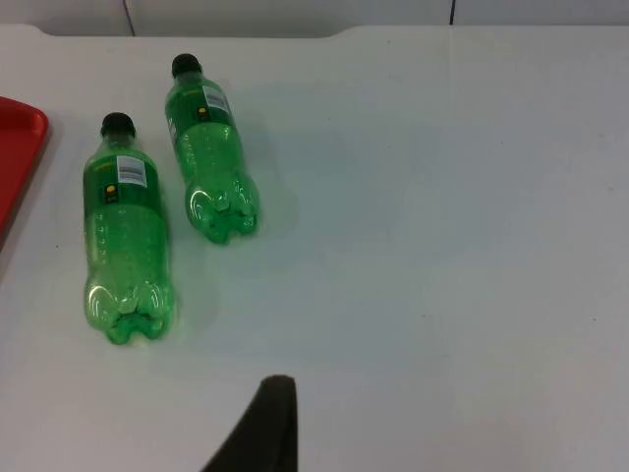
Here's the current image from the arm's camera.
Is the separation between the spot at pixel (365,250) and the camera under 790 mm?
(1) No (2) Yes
(2)
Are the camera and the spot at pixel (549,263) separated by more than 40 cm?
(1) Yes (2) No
(1)
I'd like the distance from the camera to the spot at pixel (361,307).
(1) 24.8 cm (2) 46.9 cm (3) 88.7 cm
(2)
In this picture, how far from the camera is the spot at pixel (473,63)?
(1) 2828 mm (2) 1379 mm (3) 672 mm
(3)
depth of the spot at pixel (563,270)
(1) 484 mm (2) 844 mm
(1)
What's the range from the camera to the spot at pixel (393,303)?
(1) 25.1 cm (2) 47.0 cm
(2)
